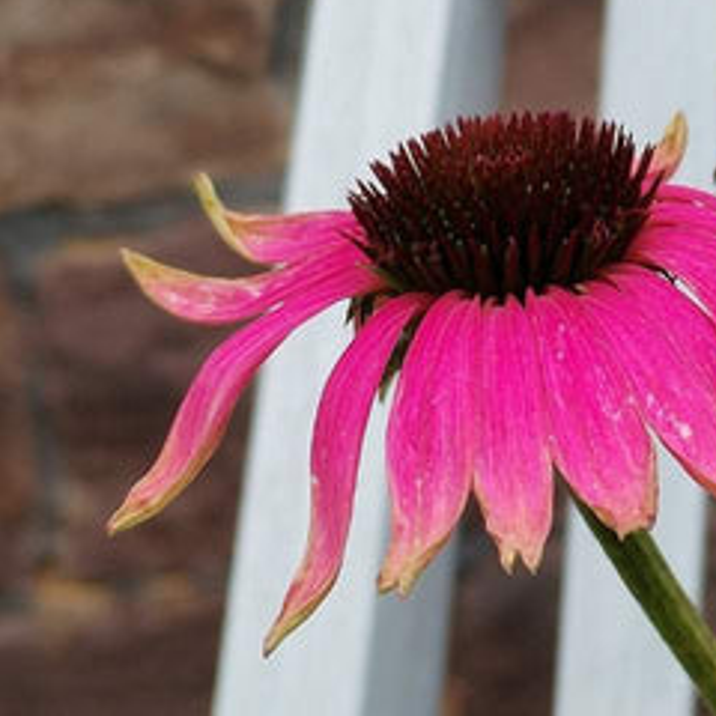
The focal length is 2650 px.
How far apart are the echinacea flower located at (x=523, y=341) and the pink petal located at (x=341, y=457) in real space, point to point? Measure in cm. Use a full sentence.
The vector from the echinacea flower located at (x=523, y=341) to the pink petal located at (x=341, y=457) has a length of 2.3 centimetres.

what depth is the echinacea flower located at (x=523, y=341) at
Measure in cm. Use a full sentence.
Relative to the camera, the echinacea flower located at (x=523, y=341) sits at a depth of 29.0 centimetres.

Camera-to-pink petal located at (x=341, y=457) range? Measure in cm. Use a full sentence.
The z-distance from the camera to the pink petal located at (x=341, y=457) is 28.8 centimetres.

Distance of the point at (x=457, y=460) from the lens? Measure in cm. Tell me briefly.
The depth of the point at (x=457, y=460) is 27.9 centimetres.

